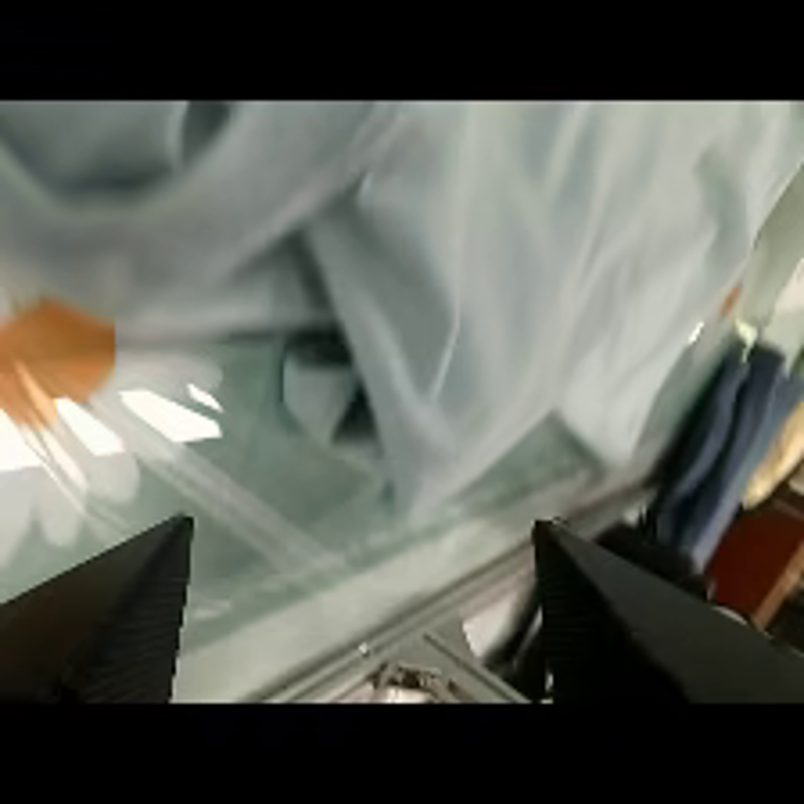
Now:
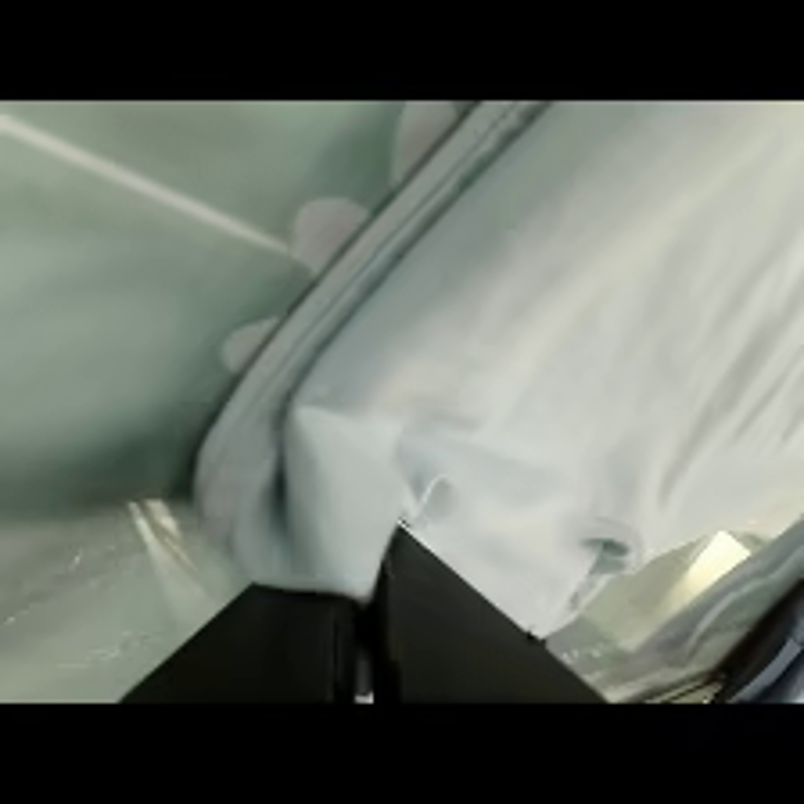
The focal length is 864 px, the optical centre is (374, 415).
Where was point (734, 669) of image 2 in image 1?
[666, 475]
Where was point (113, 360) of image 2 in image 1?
out of view
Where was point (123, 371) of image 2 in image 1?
out of view
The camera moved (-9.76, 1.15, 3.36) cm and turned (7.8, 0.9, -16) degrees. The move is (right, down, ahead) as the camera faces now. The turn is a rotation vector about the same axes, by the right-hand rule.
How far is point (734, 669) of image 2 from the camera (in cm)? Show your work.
In image 1: (666, 475)
Lens distortion: small
Corrected for the turn = (666, 475) rotated by (-7.8, -0.9, 16) degrees = (613, 672)
Disparity in x = 613 - 734 = -121 px
Pixels from centre = 613 - 374 = 239 px
Depth = (focal length * move right - pixels from centre * move ahead) / disparity = (864 * (-9.76) - 239 * 3.36) / (-121) = (-8432.64 - 803.04) / (-121) = -9235.68 / (-121) = 76.3 cm
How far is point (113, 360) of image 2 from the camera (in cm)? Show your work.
In image 1: out of view, so can't triangulate
Depth: about 12.1 cm
